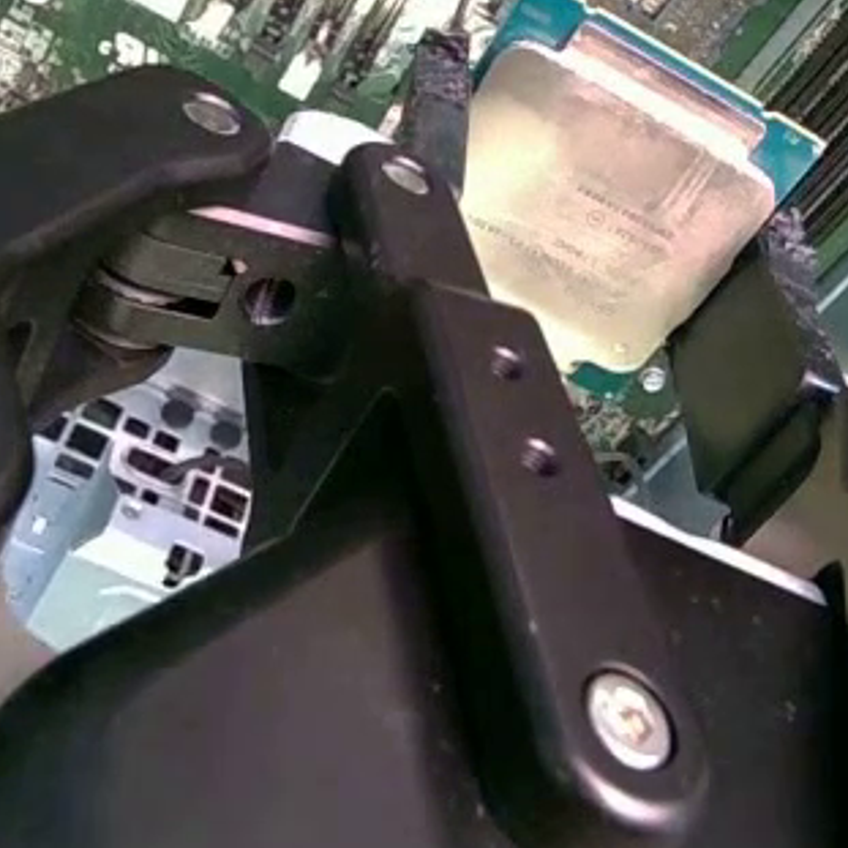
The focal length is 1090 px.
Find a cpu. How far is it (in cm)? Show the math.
Position in the image: (606, 205)
Endpoints: (470, 113), (726, 269)
Size in pixels = √((726 - 470)² + (269 - 113)²) = 300 px
Physical size ≈ 4.2 cm
Distance from the camera = focal length · physical size / size in pixels = 1090 · 4.2 / 300 = 15.3 cm
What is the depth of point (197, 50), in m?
0.265
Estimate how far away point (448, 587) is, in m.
0.070
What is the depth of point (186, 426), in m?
0.345
